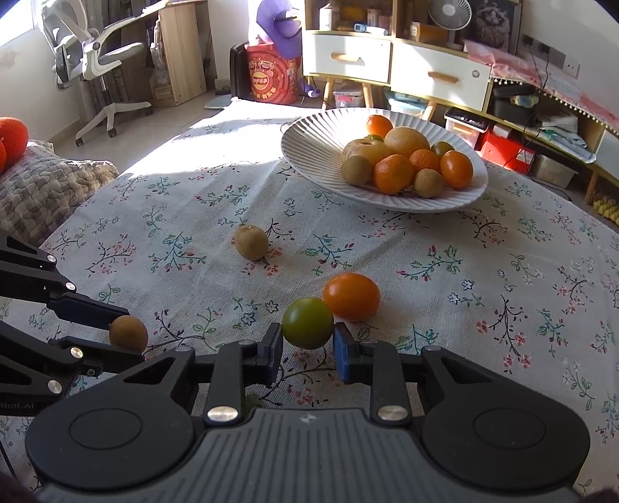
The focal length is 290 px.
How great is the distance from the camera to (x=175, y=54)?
1251 millimetres

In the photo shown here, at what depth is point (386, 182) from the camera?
0.226 metres

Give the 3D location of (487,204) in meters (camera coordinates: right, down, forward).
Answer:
(0.191, -0.062, 0.257)

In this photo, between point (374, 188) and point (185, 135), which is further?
point (185, 135)

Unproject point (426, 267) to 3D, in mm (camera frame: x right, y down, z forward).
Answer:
(90, 4, 203)

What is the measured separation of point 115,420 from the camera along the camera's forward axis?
4.3cm

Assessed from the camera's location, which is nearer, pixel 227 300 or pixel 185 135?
pixel 227 300

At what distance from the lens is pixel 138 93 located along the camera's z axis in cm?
149.3

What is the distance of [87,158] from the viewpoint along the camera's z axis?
1.124 metres

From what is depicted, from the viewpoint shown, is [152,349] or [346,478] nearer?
[346,478]

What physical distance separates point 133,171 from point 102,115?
5.479 feet

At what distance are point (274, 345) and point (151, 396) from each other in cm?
6.1

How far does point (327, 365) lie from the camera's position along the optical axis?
0.162 metres

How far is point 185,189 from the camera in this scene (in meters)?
0.273

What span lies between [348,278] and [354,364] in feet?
0.262

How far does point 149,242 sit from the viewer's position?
22.9 cm

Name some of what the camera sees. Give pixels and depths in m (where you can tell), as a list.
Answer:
- office chair (92,58)
- orange tomato (351,296): 0.167 m
- white ribbed plate (310,147): 0.277 m
- green tomato (307,323): 0.140 m

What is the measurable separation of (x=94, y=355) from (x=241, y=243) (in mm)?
125
